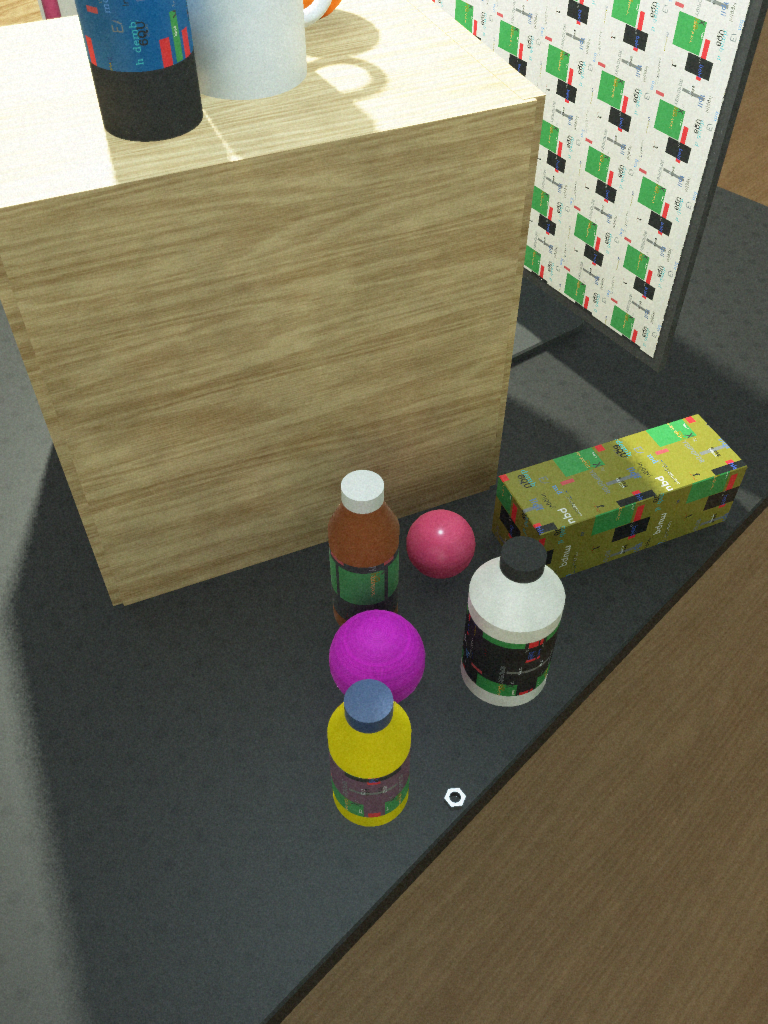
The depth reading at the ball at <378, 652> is 64.8cm.
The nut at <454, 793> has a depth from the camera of 64.6cm.
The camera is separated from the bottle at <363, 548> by 66.0cm.
